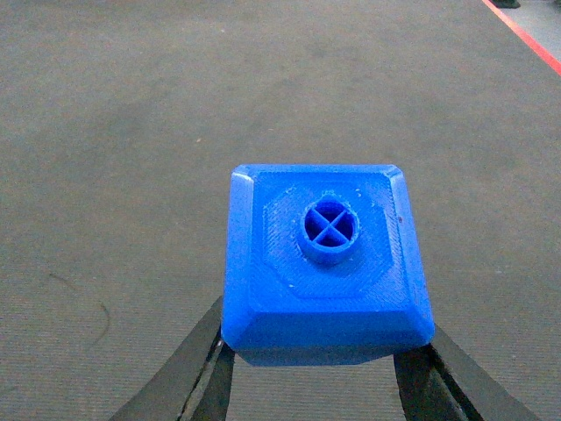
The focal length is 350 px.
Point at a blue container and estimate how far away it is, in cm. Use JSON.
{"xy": [326, 288], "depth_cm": 7.1}
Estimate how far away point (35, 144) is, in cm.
47.9
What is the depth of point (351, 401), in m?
0.261
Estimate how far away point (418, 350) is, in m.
0.078
